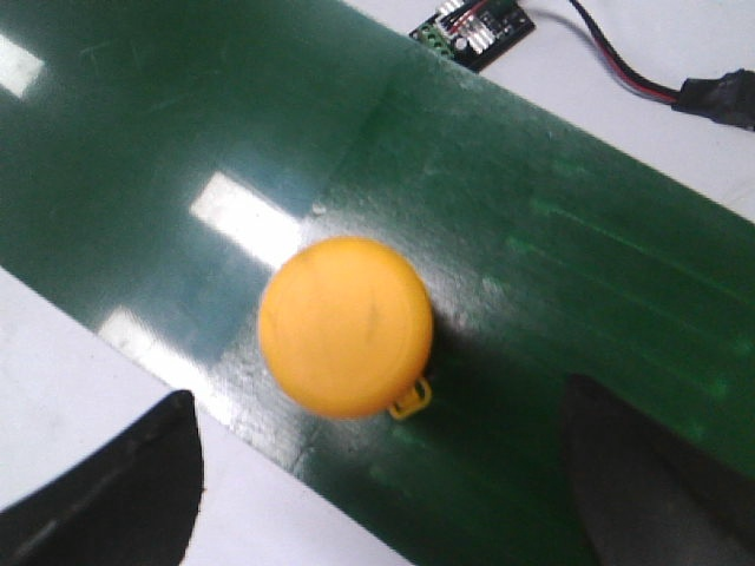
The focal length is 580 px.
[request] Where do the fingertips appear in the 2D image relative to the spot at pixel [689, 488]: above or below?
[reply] Above
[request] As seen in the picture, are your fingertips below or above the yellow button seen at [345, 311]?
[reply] Below
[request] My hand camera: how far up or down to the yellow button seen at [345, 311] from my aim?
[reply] Up 1.7 centimetres
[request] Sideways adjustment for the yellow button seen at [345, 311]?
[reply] Left 0.9 centimetres
